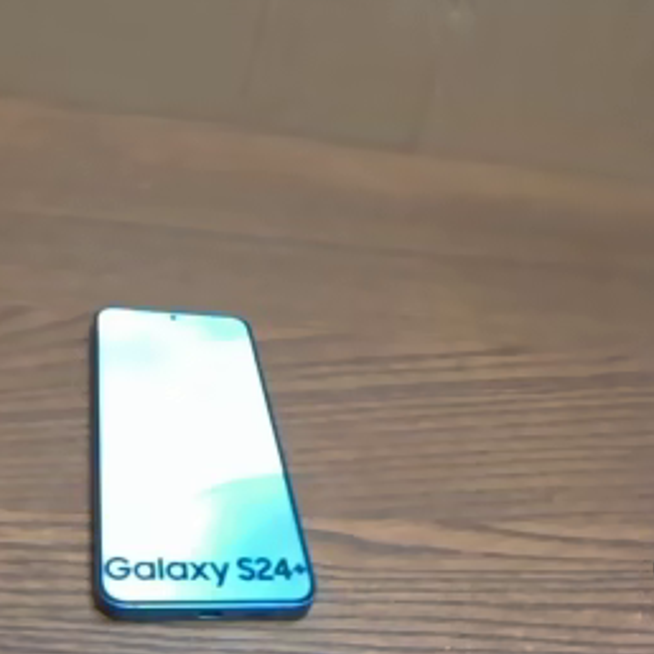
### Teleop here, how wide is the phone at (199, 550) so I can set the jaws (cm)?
The phone at (199, 550) is roughly 7.4 centimetres across.

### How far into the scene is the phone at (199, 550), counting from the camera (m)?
Along the camera's viewing axis, the phone at (199, 550) is 0.283 metres out.

